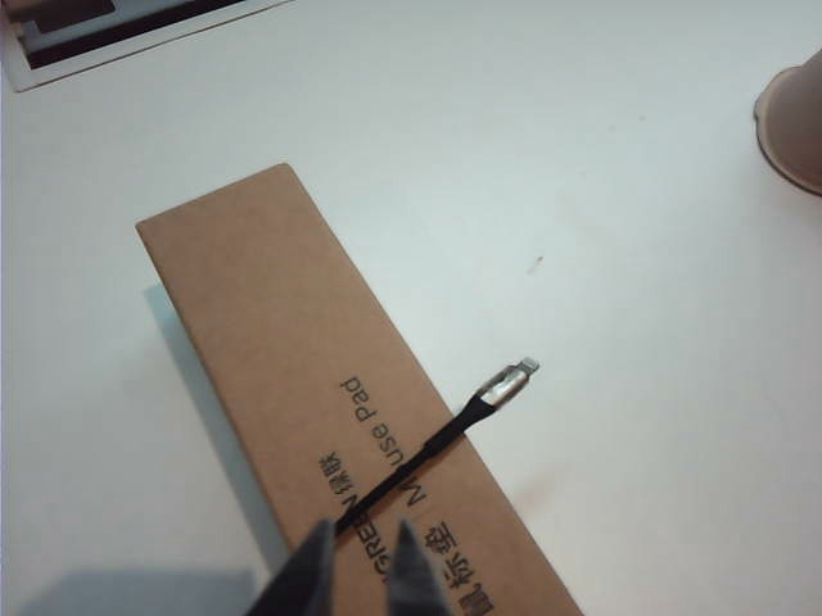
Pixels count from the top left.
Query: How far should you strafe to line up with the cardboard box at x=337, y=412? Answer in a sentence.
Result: The lateral move that lines the hand up with the cardboard box at x=337, y=412 is 20 mm to the left.
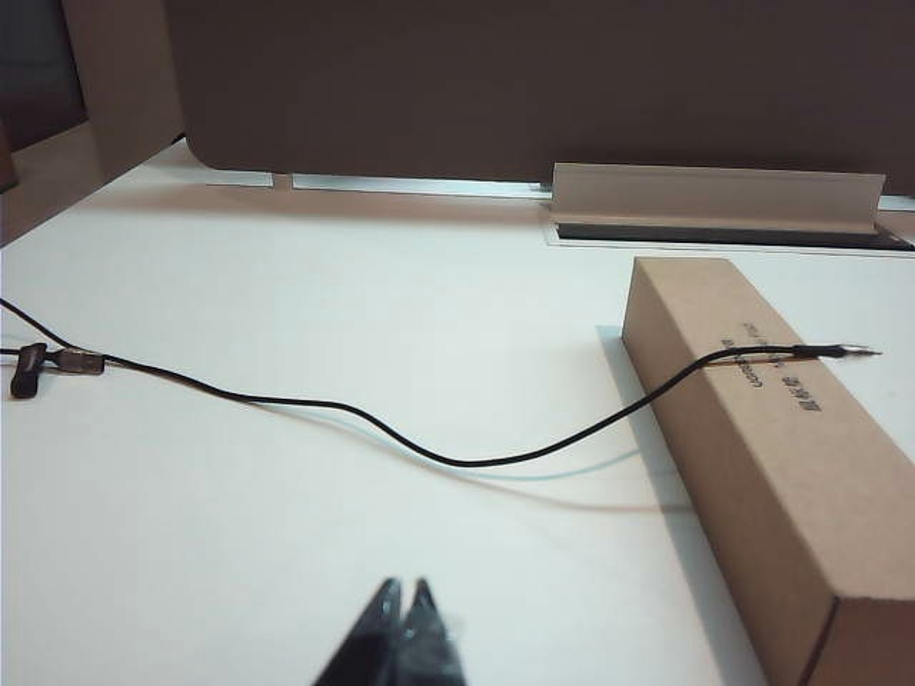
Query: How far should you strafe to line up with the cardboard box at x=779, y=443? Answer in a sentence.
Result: The lateral move that lines the hand up with the cardboard box at x=779, y=443 is 137 mm to the right.
